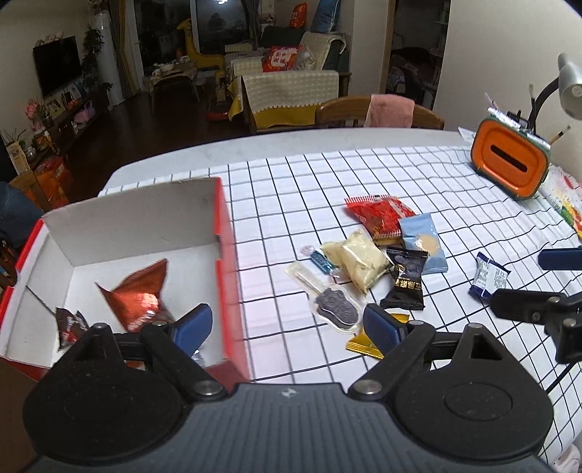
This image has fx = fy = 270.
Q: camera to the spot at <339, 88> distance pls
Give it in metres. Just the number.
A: 1.884
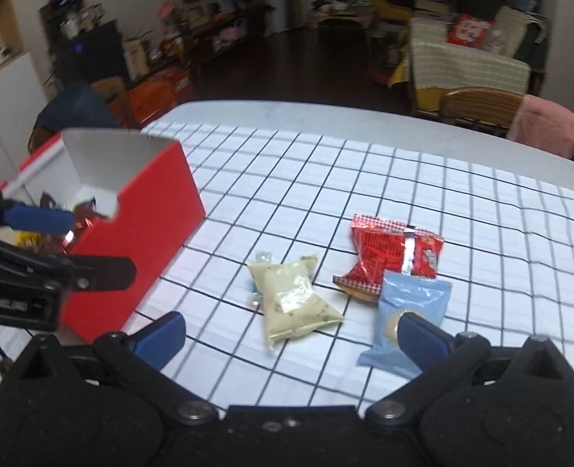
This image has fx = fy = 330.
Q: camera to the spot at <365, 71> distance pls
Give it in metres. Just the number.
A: 2.610
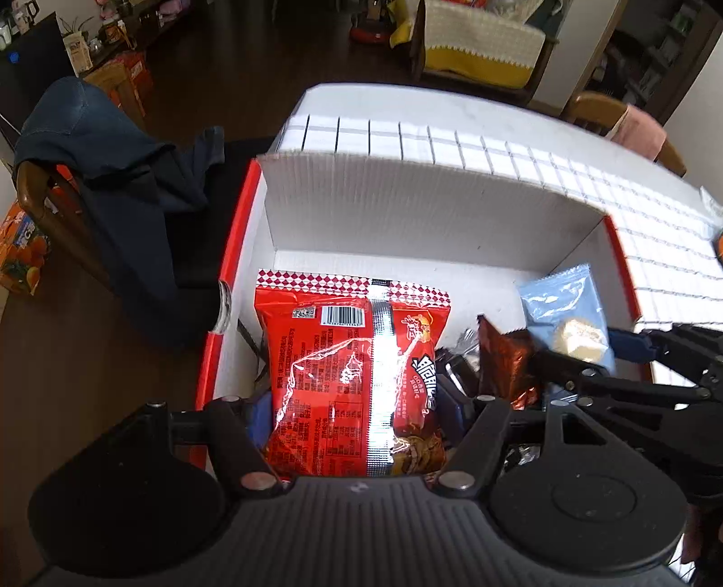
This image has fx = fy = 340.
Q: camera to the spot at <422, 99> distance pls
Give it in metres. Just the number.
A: 0.404
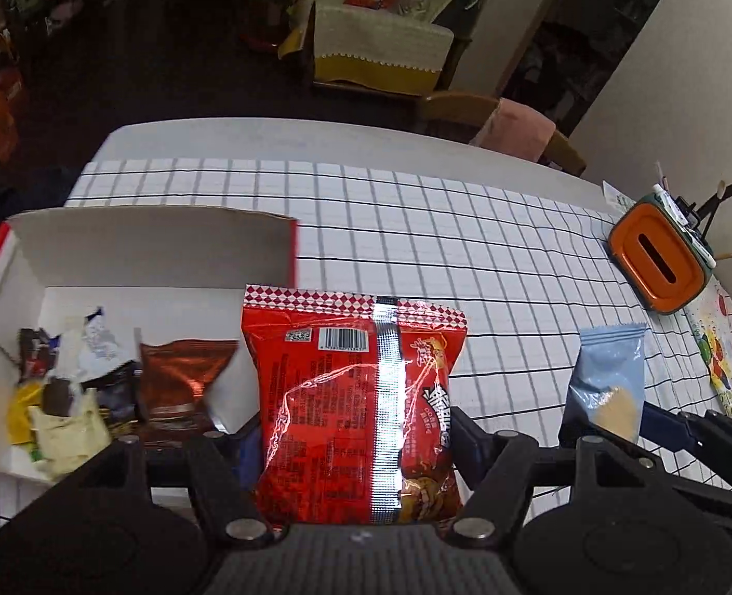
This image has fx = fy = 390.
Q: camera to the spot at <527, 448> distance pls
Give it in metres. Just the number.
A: 0.089
